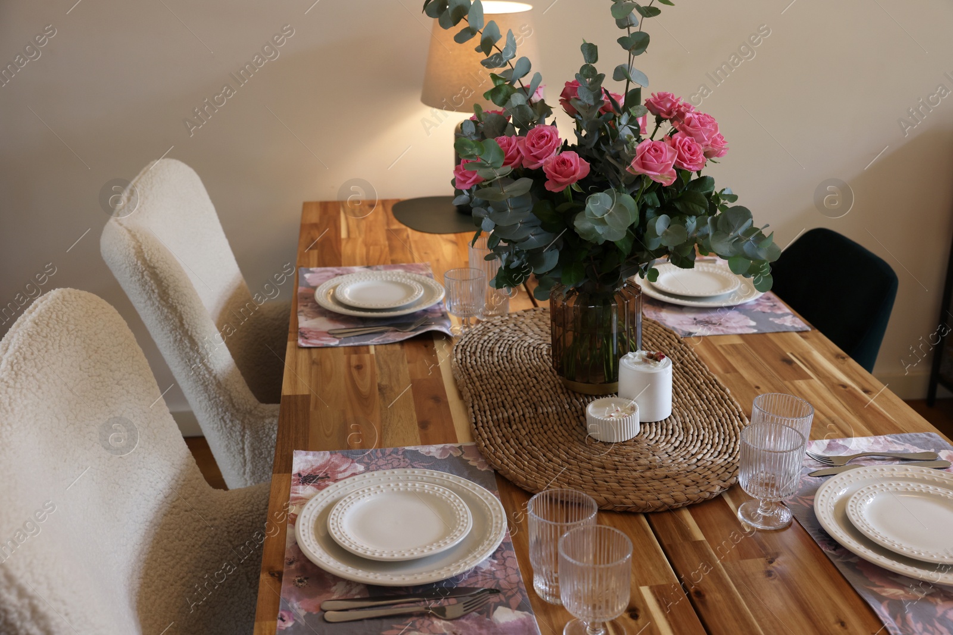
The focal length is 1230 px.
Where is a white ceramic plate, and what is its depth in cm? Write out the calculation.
Position in the image: (409, 568)
Endpoints: (296, 538), (504, 526)
Size in pixels = sqrt((504 - 296)^2 + (538 - 526)^2) = 208 px
Actual size ≈ 26.7 cm
Depth = focal length * actual size / size in pixels = 1230 * 26.7 / 208 = 157.9 cm
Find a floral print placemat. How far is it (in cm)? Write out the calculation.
Position in the image: (724, 318)
Endpoints: (642, 312), (810, 328)
Size in pixels = sqrt((810 - 642)^2 + (328 - 312)^2) = 169 px
Actual size ≈ 31.8 cm
Depth = focal length * actual size / size in pixels = 1230 * 31.8 / 169 = 231.4 cm
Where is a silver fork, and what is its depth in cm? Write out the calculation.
Position in the image: (410, 610)
Endpoints: (324, 618), (488, 601)
Size in pixels = sqrt((488 - 324)^2 + (618 - 601)^2) = 165 px
Actual size ≈ 19.8 cm
Depth = focal length * actual size / size in pixels = 1230 * 19.8 / 165 = 147.6 cm
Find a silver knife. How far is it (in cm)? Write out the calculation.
Position in the image: (403, 598)
Endpoints: (321, 607), (497, 588)
Size in pixels = sqrt((497 - 321)^2 + (607 - 588)^2) = 177 px
Actual size ≈ 21.5 cm
Depth = focal length * actual size / size in pixels = 1230 * 21.5 / 177 = 149.4 cm
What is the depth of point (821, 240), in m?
2.720
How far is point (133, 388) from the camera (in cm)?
168.8
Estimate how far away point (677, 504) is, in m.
1.678
